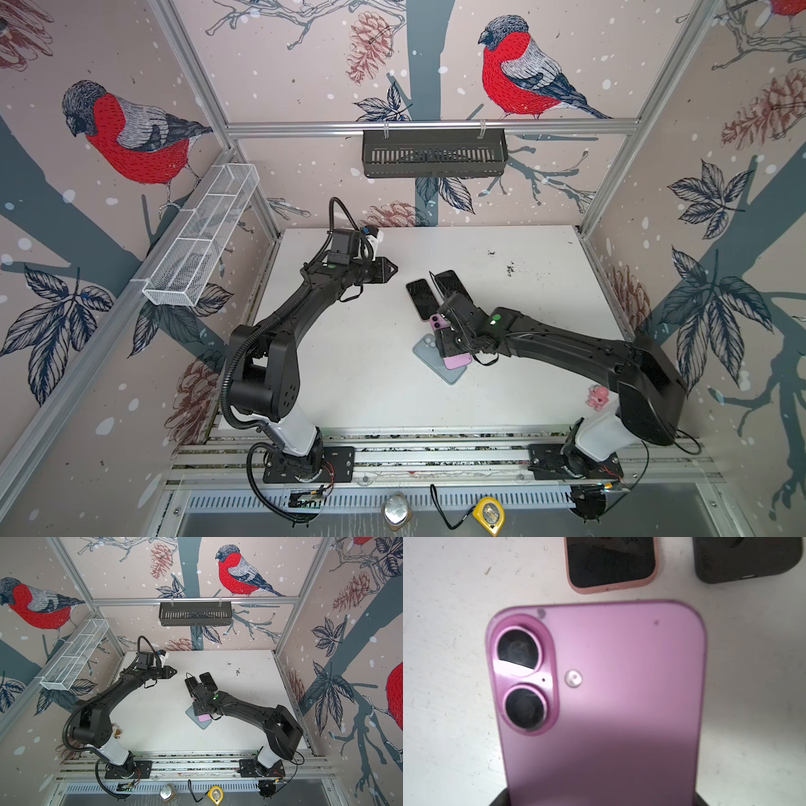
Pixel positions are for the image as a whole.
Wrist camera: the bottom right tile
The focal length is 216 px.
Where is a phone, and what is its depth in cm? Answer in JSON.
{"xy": [606, 718], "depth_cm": 7.0}
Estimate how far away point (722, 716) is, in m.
0.17
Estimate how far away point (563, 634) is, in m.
0.07
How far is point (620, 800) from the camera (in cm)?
7.5
